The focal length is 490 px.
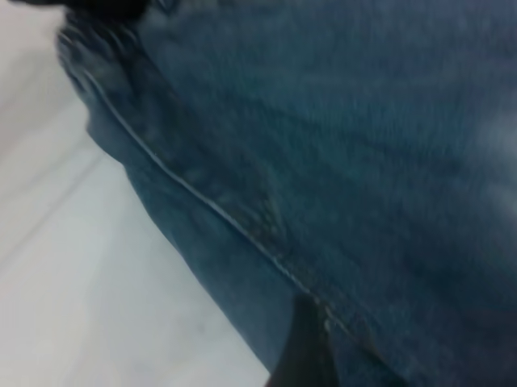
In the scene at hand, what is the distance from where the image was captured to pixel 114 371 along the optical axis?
0.23 m

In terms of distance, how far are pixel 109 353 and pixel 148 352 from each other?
2.0 cm

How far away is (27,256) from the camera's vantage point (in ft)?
0.90

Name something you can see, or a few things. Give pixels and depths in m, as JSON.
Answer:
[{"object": "table", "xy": [81, 306], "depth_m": 0.250}]

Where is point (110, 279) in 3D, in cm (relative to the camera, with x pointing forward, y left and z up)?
(25.2, 7.3, -4.2)

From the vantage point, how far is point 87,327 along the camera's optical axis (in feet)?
0.80

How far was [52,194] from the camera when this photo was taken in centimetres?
28.6

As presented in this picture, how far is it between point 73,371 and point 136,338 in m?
0.04

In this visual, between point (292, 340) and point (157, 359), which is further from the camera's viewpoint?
point (157, 359)

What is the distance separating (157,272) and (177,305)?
0.02 meters

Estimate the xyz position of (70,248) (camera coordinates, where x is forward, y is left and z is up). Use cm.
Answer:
(26.8, 9.9, -2.7)

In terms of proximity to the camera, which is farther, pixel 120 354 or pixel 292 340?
pixel 120 354

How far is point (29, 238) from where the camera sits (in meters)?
0.28

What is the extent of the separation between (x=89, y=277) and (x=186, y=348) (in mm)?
69

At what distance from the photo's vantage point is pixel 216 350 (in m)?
0.22

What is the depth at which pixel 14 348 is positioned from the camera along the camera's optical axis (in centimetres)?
25.1

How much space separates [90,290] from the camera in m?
0.25
